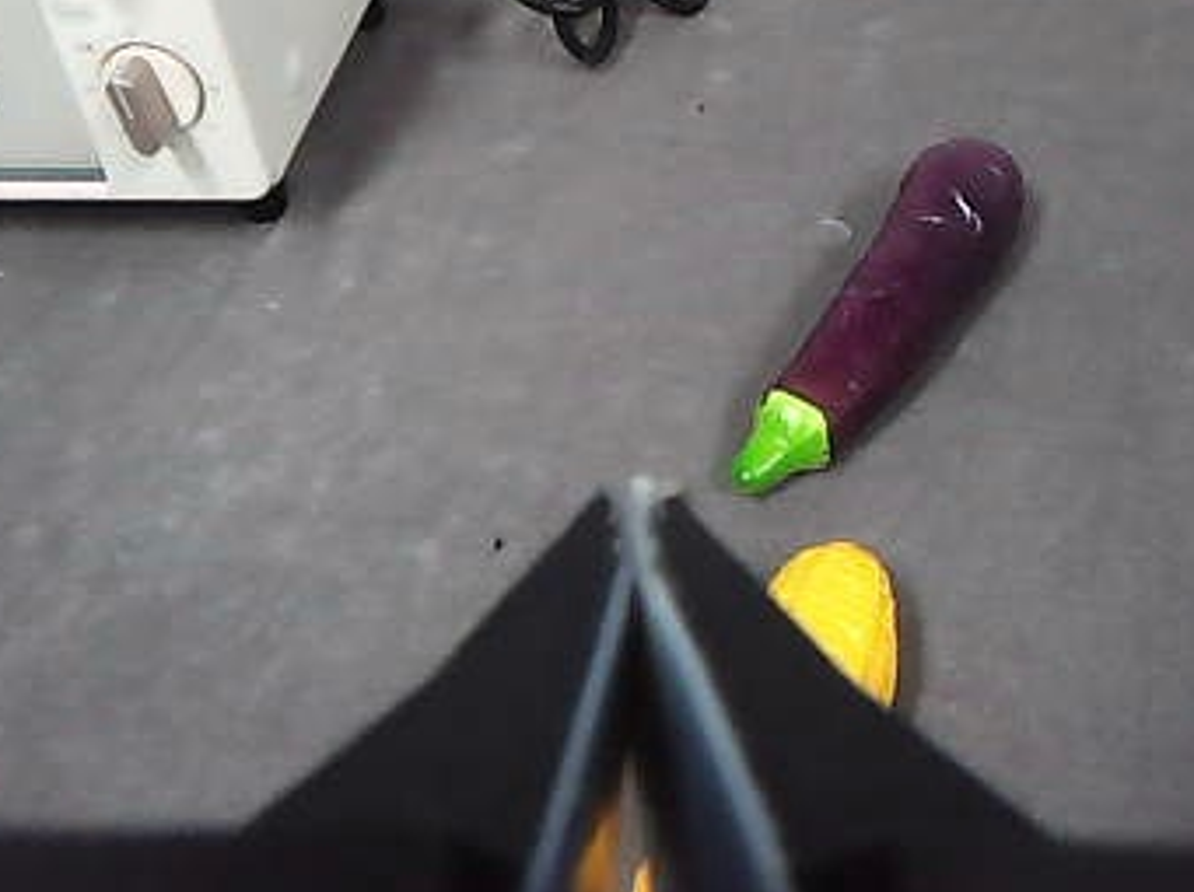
The depth of the eggplant @ (x=943, y=239) is 520 mm.
The width of the eggplant @ (x=943, y=239) is 37 mm.
